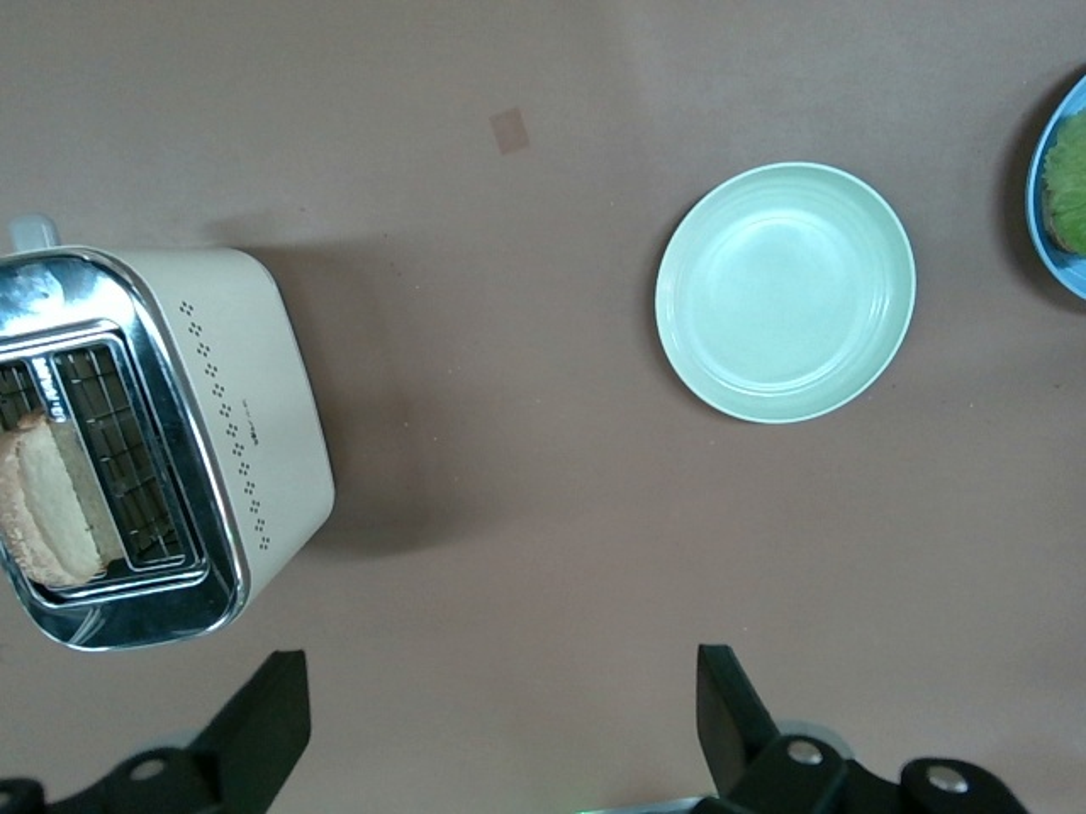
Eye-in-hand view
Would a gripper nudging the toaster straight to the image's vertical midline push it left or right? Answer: right
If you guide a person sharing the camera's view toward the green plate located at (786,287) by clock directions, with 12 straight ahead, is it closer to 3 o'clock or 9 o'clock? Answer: 3 o'clock
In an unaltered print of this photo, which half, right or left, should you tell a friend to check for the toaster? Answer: left
